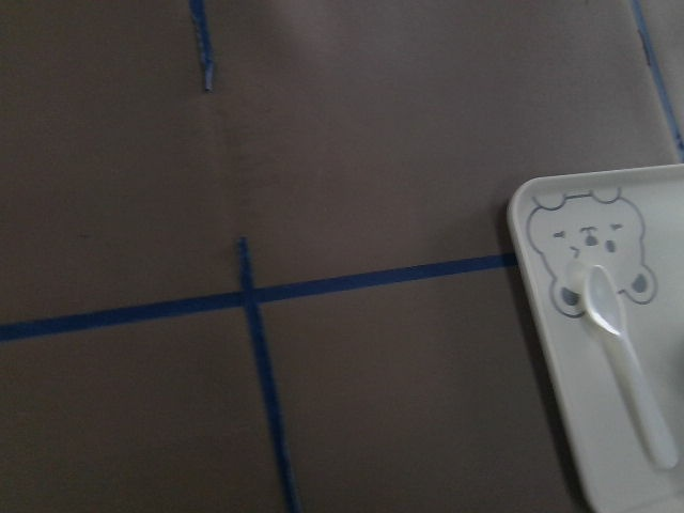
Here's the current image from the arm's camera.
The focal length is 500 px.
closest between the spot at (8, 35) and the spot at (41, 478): The spot at (41, 478)
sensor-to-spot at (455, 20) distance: 440 millimeters
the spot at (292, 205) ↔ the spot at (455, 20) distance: 224 millimeters
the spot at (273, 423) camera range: 357 millimeters
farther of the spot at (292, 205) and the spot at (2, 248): The spot at (292, 205)
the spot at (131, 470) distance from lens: 327 millimeters
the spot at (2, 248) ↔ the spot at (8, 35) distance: 160 millimeters
